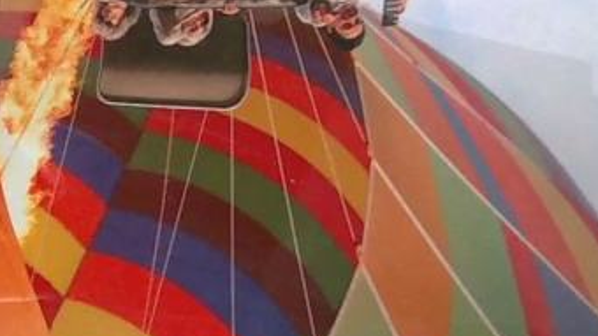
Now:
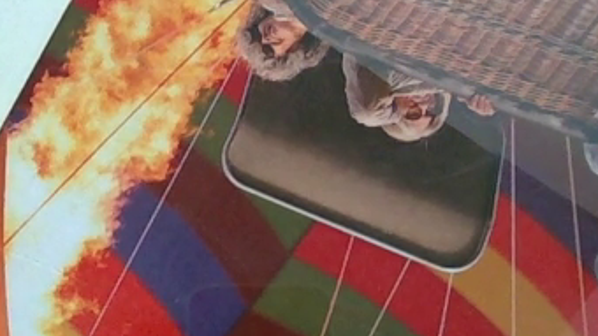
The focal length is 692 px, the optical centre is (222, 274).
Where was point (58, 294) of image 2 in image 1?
[30, 192]
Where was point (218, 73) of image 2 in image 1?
[86, 46]
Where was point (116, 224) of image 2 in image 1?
[51, 146]
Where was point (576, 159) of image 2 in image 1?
[292, 19]
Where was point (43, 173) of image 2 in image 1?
[10, 132]
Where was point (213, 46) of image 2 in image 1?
[81, 33]
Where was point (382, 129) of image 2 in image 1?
[178, 43]
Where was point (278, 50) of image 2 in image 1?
[114, 21]
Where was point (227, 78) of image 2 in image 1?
[91, 47]
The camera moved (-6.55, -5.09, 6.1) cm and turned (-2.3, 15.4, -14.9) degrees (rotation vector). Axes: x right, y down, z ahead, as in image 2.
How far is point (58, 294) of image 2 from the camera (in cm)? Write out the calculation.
Same point in image 1: (30, 192)
Lens distortion: small
Without the rotation = (30, 192) rotated by (2.3, -15.4, 14.9) degrees = (-156, 74)
Shift in y = 74 - 294 = -220 px
Pixels from centre = 74 - 274 = -200 px
Depth = (focal length * move down - pixels from centre * move ahead) / shift = (692 * (-5.09) - (-200) * 6.1) / (-220) = (-3522.28 - (-1220)) / (-220) = -2302.28 / (-220) = 10.5 cm
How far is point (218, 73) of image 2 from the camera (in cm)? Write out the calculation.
Same point in image 1: (86, 46)
Lens distortion: small
Without the rotation = (86, 46) rotated by (2.3, -15.4, 14.9) degrees = (-48, -61)
Shift in x = -48 - 218 = -266 px
Pixels from centre = -48 - 222 = -270 px
Depth = (focal length * move right - pixels from centre * move ahead) / shift = (692 * (-6.55) - (-270) * 6.1) / (-266) = (-4532.6 - (-1647)) / (-266) = -2885.6 / (-266) = 10.8 cm
